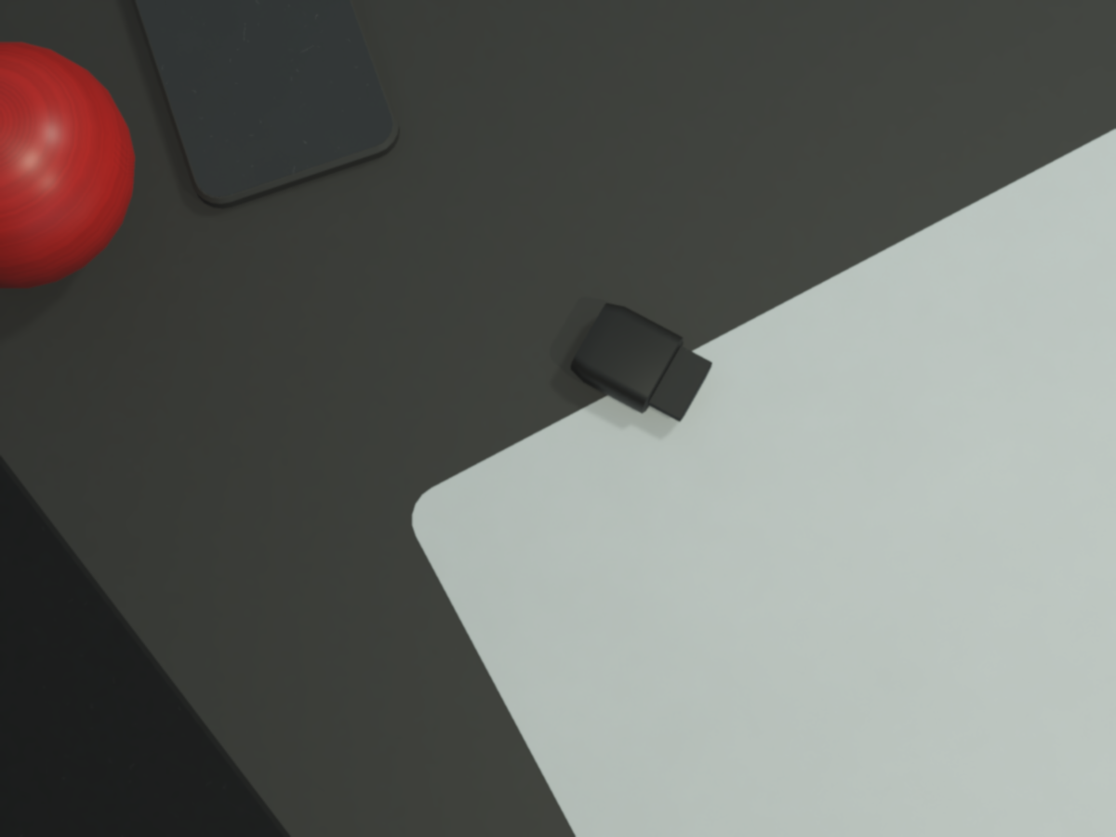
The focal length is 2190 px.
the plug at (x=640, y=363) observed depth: 75.3 centimeters
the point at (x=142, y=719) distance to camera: 139.6 centimeters
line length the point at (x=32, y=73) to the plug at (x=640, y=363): 22.5 centimeters
